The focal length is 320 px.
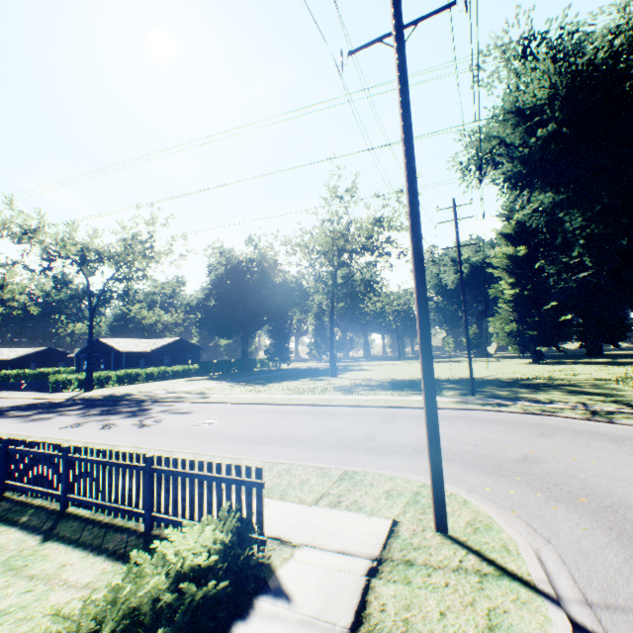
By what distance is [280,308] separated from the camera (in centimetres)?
6631

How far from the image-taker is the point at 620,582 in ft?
12.8

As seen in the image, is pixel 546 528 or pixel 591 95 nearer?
pixel 546 528

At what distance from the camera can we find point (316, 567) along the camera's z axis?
432cm

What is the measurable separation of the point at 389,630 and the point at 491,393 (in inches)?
742

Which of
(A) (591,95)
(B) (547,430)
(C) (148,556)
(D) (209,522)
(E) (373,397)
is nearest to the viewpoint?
(C) (148,556)

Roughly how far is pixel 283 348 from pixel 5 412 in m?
45.7

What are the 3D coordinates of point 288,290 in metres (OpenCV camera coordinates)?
(-5.50, -5.11, 61.75)

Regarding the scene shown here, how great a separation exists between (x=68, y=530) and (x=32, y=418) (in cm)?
1716

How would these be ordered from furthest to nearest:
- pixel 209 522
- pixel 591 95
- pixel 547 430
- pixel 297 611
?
pixel 591 95
pixel 547 430
pixel 209 522
pixel 297 611

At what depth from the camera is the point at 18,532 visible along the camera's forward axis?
5793 millimetres

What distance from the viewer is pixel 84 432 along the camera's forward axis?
13.9 meters

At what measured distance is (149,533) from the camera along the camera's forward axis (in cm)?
555

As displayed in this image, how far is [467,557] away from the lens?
4.36 m

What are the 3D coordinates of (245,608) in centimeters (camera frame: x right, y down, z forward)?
(-82, 339, 367)

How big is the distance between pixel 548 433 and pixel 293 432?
862 centimetres

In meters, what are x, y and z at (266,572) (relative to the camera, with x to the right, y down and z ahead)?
(-0.67, 3.45, 4.27)

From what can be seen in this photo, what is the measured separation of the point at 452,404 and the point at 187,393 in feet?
71.0

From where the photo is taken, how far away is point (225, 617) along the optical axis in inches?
140

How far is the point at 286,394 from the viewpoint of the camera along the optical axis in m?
23.6

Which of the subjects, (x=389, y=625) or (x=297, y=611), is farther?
(x=297, y=611)

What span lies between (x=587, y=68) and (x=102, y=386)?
2161 inches

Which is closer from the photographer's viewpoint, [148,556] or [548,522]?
[148,556]
